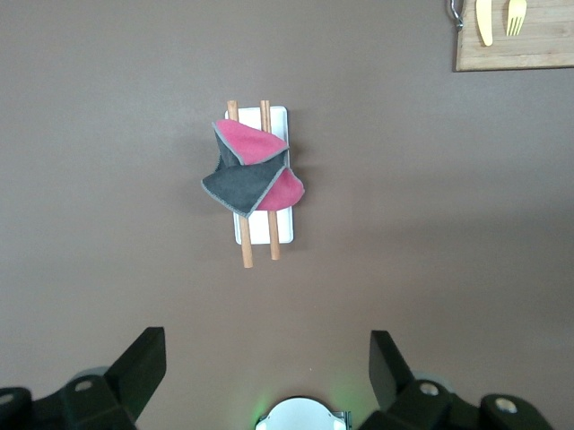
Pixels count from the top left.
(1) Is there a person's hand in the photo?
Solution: No, no person's hand is visible.
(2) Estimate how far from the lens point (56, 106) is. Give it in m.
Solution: 0.607
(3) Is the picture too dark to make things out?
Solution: No, it is lit well enough to see the objects clearly.
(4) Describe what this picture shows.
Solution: Pink and dark grey cloths lie across two wooden sticks on a white tray-like object on a plain grey-brown surface, with a wooden board holding a yellowish knife and fork at the top right and black gripper fingers at the bottom.
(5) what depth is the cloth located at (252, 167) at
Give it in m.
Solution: 0.479
